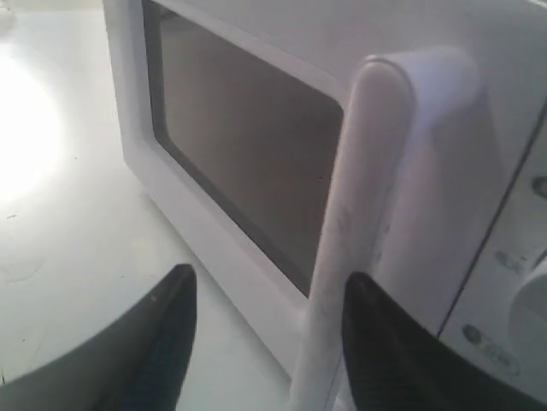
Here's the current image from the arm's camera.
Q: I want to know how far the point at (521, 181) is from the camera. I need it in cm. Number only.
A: 10.3
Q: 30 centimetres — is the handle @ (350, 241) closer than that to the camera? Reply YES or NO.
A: YES
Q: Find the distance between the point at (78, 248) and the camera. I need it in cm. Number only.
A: 35.0
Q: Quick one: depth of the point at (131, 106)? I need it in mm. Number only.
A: 389
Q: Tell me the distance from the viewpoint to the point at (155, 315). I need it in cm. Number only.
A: 8.6
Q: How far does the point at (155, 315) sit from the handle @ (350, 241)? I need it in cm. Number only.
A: 6.2
